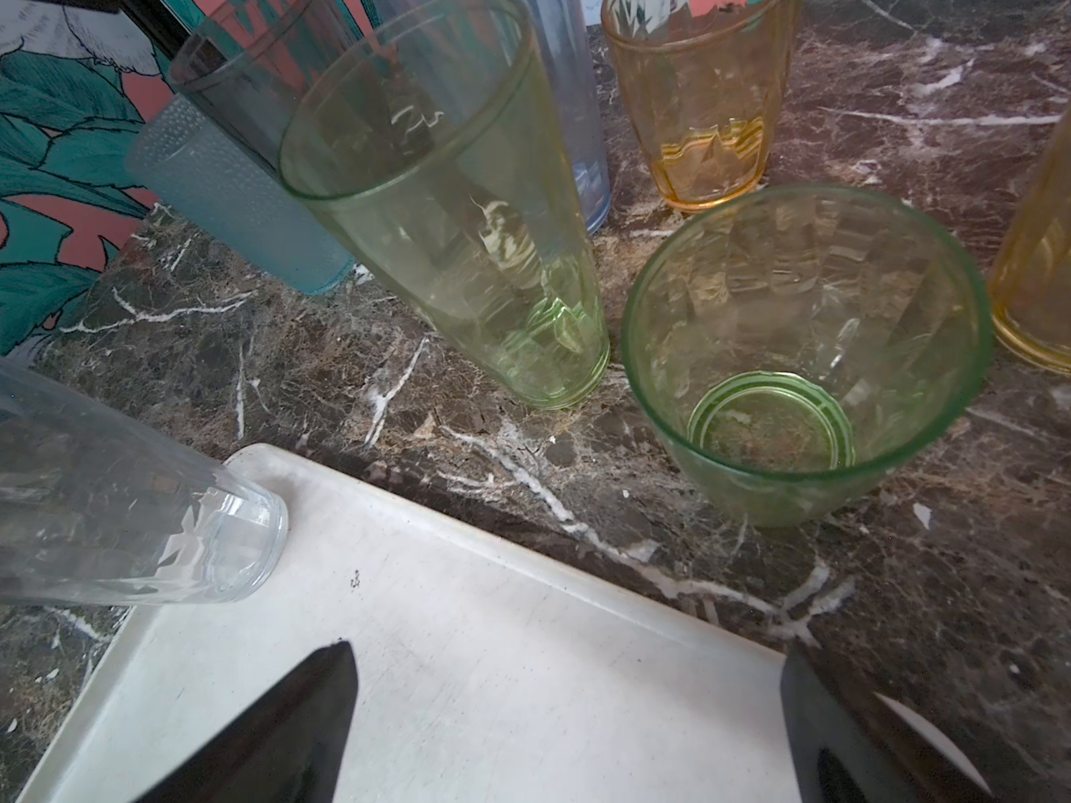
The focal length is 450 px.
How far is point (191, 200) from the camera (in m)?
0.27
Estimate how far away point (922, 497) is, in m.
0.17
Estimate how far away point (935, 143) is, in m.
0.23
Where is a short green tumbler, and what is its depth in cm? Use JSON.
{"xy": [801, 350], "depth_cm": 18.1}
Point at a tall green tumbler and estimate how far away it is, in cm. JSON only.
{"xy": [424, 161], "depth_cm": 10.9}
